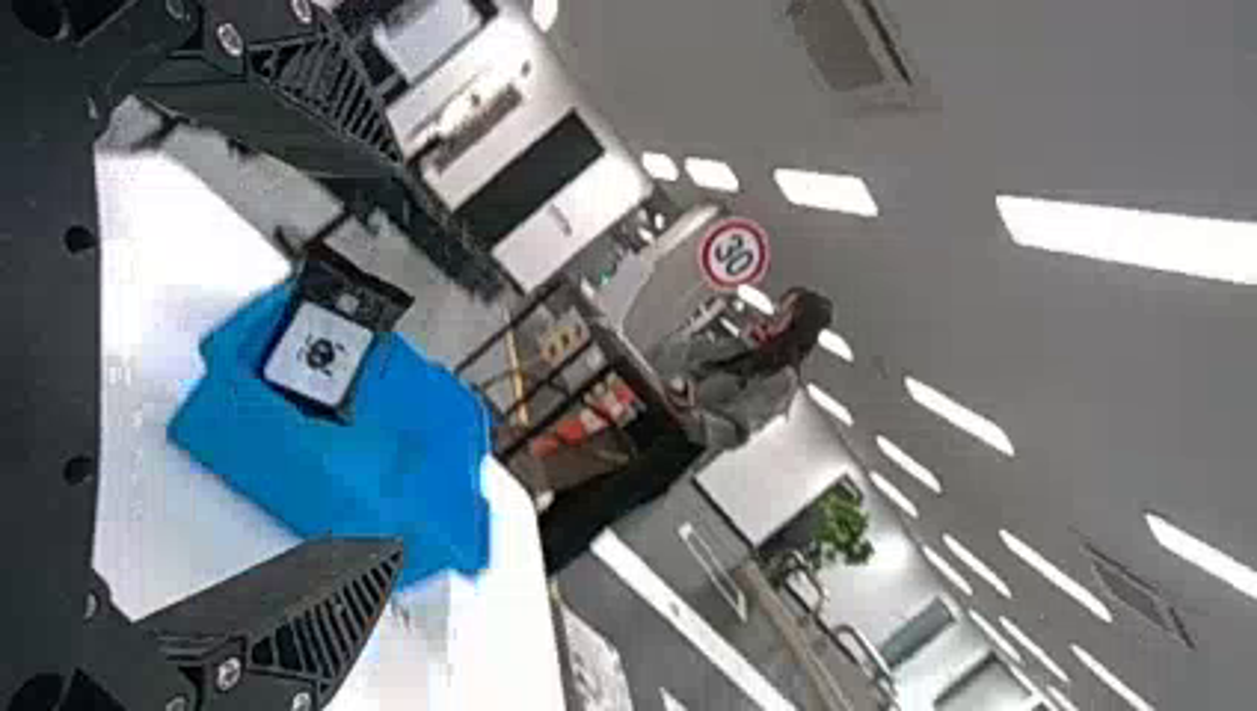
### How far is the round red-rimmed sign at pixel (736, 244) from where the picture was taken (centimeters)? No need to be exact. Spell it out.
four hundred ten centimetres

### Am I right that the round red-rimmed sign at pixel (736, 244) is wider than 100 centimetres?
no

